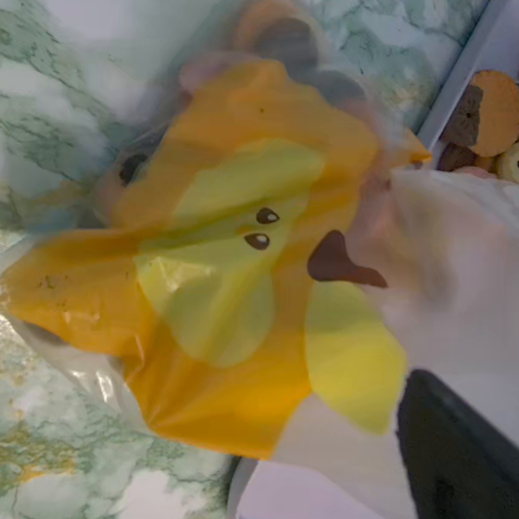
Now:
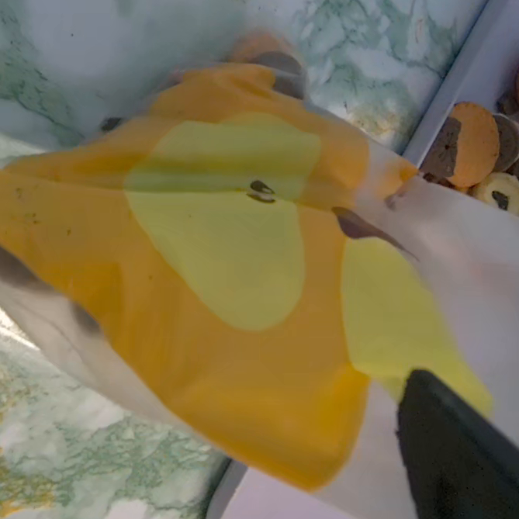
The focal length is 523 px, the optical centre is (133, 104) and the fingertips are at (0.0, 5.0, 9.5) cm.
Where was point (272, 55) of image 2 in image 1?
[283, 22]
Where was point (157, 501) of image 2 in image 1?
[179, 473]
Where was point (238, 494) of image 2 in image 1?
[259, 471]
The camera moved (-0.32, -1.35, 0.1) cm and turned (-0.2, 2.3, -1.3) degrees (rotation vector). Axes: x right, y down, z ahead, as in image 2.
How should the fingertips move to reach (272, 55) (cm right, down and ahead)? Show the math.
In image 1: (283, 22)
Lens distortion: small
With the camera's turn undone = (283, 22) rotated by (0.2, -2.3, 1.3) degrees = (262, 24)
Parallax in y = 24 - 55 = -31 px
Pixels from centre = 24 - 104 = -80 px
Depth = (focal length × move down - pixels from centre × move ahead) / parallax = (523 × (-1.35) - (-80) × 0.1) / (-31) = (-706.05 - (-8)) / (-31) = -698.05 / (-31) = 22.5 cm
Right of the camera = (x - centre x) × depth / focal length = (272 - 133) × 22.5 / 523 = 6.0 cm
Down from the camera = (y - centre y) × depth / focal length = (55 - 104) × 22.5 / 523 = -2.1 cm
Offset = (right, down, depth) - fingertips = (6.0, -2.1, 22.5) - (0.0, 5.0, 9.5) = (6.0, -7.1, 13.0) cm
If I closed now, would that point be between the fingertips? no
